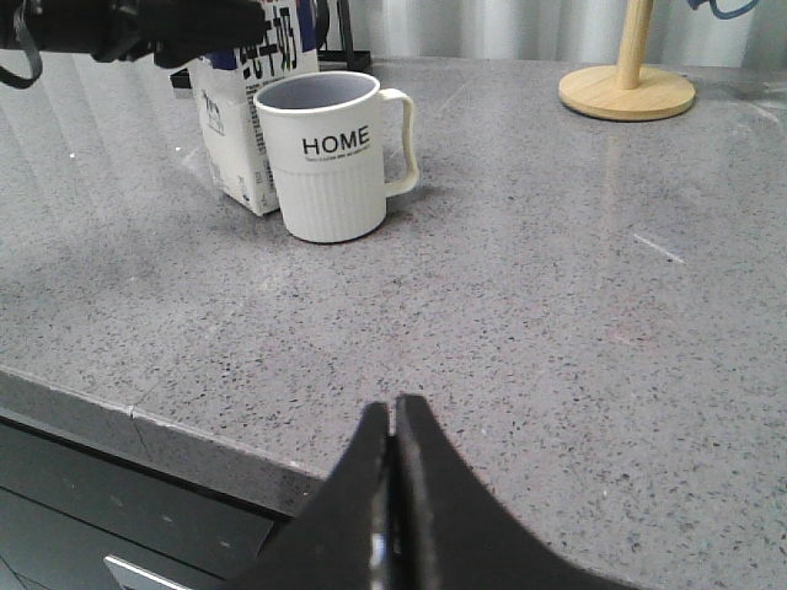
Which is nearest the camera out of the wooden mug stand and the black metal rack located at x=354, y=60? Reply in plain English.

Between the wooden mug stand and the black metal rack located at x=354, y=60, the one closer to the camera is the wooden mug stand.

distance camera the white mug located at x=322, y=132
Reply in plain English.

The white mug located at x=322, y=132 has a depth from the camera of 37.0 centimeters.

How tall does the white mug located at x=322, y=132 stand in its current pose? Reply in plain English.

The white mug located at x=322, y=132 rises 9.9 centimeters from the counter.

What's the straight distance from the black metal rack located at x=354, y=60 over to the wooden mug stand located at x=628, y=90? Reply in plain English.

The distance from the black metal rack located at x=354, y=60 to the wooden mug stand located at x=628, y=90 is 33.0 centimeters.

